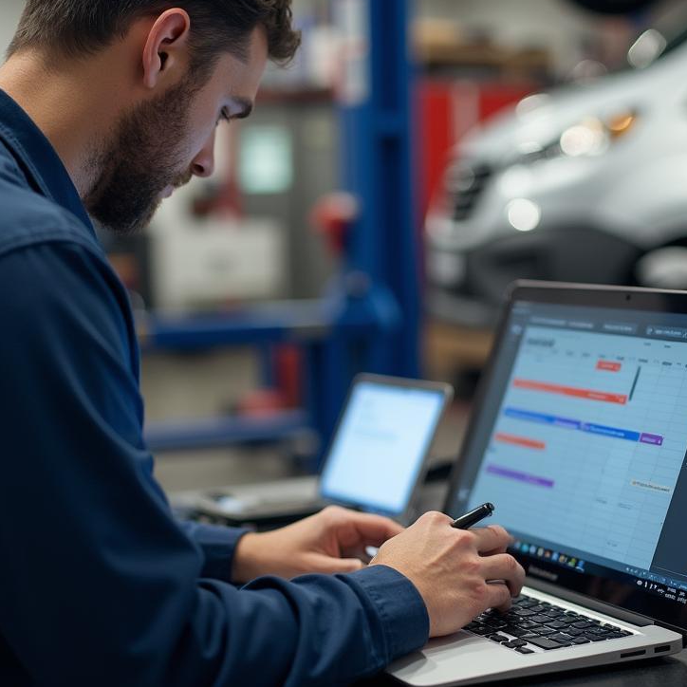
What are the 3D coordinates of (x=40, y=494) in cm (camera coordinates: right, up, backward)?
(-19, -10, -77)

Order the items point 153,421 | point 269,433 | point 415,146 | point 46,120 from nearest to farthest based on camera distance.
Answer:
point 46,120 → point 415,146 → point 269,433 → point 153,421

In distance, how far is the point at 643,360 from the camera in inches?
45.1

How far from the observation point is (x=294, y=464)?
5.45m

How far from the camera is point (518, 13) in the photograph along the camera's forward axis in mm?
10748

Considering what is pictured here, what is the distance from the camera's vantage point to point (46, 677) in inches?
31.2

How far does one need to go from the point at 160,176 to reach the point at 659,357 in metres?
0.50

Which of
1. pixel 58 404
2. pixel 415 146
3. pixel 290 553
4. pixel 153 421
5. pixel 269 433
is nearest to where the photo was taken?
pixel 58 404

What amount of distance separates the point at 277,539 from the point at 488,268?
352 cm

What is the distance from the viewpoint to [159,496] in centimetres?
85

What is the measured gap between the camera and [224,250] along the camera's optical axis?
6273 millimetres

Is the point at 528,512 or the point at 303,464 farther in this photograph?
the point at 303,464

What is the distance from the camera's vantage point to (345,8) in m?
3.69

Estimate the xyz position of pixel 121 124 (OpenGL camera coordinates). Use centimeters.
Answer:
(-20, 20, -108)

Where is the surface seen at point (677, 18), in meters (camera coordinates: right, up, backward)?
(2.35, 2.29, -8.56)

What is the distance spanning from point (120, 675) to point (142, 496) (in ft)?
0.38

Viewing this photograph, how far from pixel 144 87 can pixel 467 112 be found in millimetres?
8131

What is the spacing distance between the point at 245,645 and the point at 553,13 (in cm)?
1038

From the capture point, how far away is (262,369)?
6.93 m

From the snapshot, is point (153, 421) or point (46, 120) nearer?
point (46, 120)

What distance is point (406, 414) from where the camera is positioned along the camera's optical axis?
5.34 feet

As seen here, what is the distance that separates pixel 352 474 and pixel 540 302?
44cm

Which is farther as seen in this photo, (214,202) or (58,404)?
(214,202)
